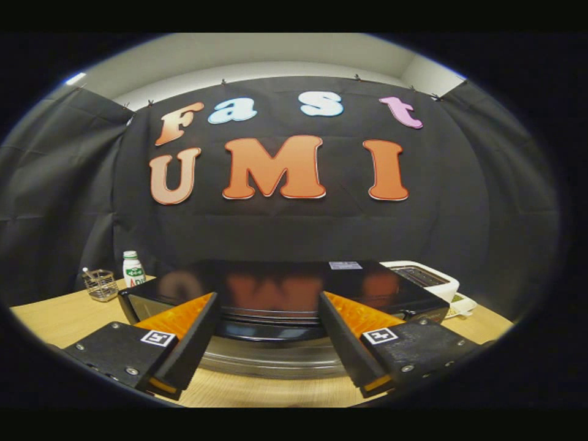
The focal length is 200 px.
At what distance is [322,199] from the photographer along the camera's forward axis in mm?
758

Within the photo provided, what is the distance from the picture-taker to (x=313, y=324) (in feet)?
0.495

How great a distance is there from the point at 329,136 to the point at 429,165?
0.479 metres

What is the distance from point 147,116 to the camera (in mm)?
847

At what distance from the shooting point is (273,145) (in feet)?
2.556

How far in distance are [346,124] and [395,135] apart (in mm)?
231

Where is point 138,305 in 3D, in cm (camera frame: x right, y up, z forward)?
(-17.4, -11.1, 15.6)

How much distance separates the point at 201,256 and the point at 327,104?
994 mm

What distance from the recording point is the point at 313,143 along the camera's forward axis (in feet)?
2.463

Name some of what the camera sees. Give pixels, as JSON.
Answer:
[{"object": "table", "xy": [56, 315]}, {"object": "toaster oven", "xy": [276, 294]}, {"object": "ceiling", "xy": [264, 52]}]

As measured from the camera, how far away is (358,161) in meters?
0.741

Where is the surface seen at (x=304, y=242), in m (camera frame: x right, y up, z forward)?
(0.043, -0.099, 0.772)

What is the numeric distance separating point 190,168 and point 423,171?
1.054m

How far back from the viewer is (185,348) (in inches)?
2.63

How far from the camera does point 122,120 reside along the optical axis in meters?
0.819
